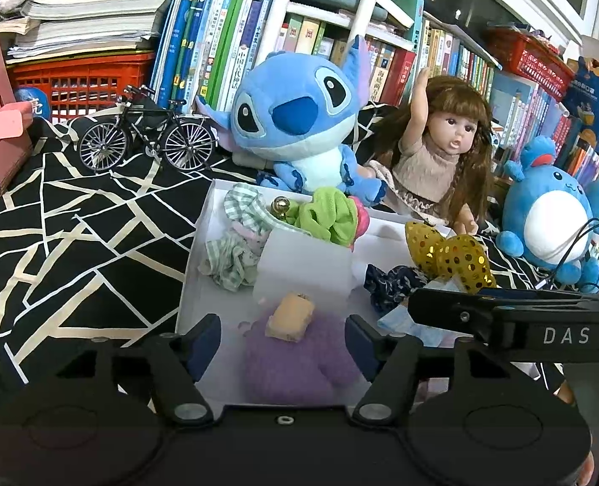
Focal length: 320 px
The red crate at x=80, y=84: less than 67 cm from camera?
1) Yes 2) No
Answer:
1)
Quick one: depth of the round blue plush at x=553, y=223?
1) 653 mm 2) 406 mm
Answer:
2)
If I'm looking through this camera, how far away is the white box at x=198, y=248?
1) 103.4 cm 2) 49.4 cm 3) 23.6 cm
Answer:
3)
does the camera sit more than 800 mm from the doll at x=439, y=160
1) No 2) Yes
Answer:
1)
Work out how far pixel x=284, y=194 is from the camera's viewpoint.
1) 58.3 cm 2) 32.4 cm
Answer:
2)
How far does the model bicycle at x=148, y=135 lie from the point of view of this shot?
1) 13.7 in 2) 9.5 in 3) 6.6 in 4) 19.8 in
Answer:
1)
